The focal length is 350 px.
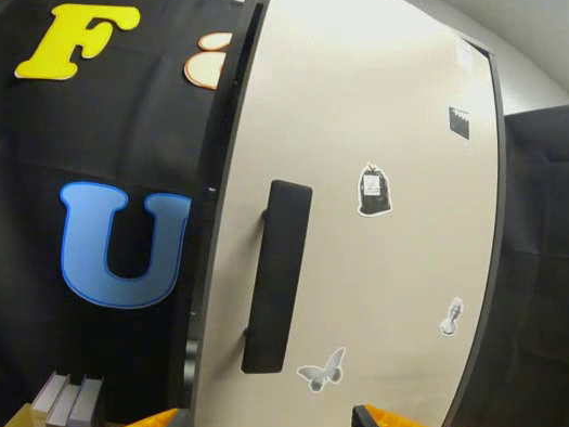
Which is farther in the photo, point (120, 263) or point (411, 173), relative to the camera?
point (120, 263)

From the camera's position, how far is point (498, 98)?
0.403 meters

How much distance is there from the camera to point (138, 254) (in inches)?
28.12

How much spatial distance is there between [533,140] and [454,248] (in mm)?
1062

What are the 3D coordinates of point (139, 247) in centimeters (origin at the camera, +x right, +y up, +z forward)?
(-32.2, -8.1, 71.7)

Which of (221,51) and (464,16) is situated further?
(464,16)

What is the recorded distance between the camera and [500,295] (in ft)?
3.272

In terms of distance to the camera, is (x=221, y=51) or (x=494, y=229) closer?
(x=494, y=229)

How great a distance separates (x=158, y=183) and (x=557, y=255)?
1.212 m

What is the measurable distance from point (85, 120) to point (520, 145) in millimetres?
1394

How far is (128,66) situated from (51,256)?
0.558 metres

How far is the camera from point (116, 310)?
682mm

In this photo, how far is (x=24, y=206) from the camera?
0.630 metres

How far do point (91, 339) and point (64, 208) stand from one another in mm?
346

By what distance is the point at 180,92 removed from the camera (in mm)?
789

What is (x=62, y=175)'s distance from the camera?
671 millimetres

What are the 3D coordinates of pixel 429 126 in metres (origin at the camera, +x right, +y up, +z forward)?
(0.157, 0.110, 0.343)

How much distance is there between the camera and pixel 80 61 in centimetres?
70.2

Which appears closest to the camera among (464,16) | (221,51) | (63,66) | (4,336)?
(4,336)

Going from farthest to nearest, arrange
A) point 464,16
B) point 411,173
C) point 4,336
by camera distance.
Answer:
point 464,16, point 4,336, point 411,173

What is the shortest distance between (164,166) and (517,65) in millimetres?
1652

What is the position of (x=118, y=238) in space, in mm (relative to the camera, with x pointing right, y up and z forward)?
(-367, -58, 704)

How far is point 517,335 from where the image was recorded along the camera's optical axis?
0.904 metres
